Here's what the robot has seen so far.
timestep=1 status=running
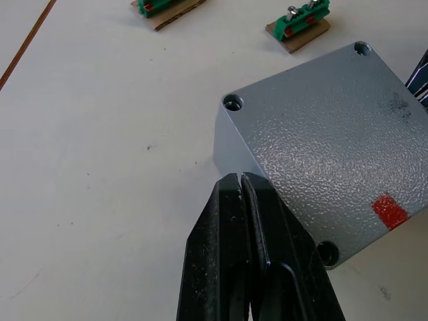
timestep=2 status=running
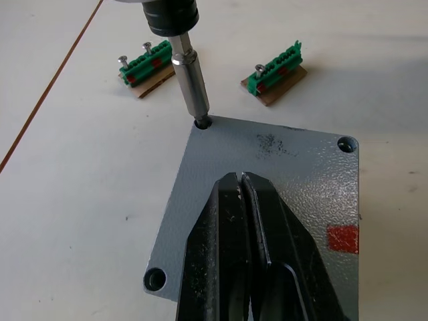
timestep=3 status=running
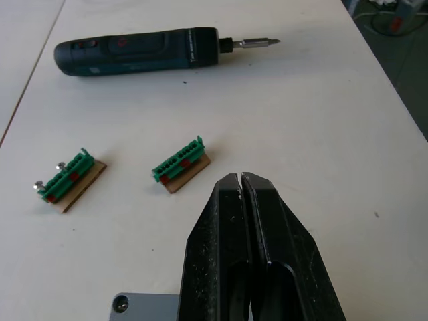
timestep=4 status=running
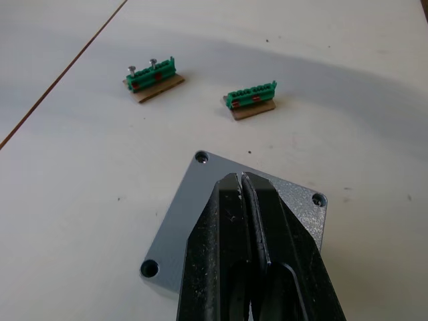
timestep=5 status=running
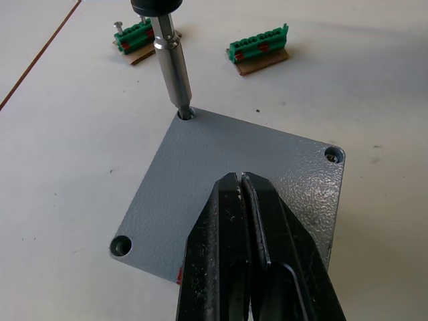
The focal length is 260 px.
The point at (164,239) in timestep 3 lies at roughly nineteen centimetres from the camera.
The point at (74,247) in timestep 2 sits fifteen centimetres from the camera.
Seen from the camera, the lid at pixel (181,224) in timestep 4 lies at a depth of thirteen centimetres.
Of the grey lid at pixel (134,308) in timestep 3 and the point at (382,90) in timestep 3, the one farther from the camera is the point at (382,90) in timestep 3.
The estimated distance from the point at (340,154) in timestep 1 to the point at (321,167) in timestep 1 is one centimetre.
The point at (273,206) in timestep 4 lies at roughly seven centimetres from the camera.
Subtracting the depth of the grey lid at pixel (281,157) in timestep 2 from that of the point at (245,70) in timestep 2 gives ten centimetres.
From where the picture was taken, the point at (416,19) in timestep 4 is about thirty-eight centimetres away.
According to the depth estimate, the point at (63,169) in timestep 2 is eighteen centimetres from the camera.
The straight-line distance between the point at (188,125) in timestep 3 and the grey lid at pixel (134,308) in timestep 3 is sixteen centimetres.
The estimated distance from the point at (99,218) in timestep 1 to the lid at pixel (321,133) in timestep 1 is eleven centimetres.
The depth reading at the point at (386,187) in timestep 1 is nine centimetres.
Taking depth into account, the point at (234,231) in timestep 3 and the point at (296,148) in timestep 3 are eighteen centimetres apart.
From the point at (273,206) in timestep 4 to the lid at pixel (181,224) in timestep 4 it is seven centimetres.
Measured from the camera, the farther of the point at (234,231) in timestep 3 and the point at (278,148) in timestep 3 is the point at (278,148) in timestep 3.
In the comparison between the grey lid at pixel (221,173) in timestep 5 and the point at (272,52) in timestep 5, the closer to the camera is the grey lid at pixel (221,173) in timestep 5.
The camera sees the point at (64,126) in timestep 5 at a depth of nineteen centimetres.
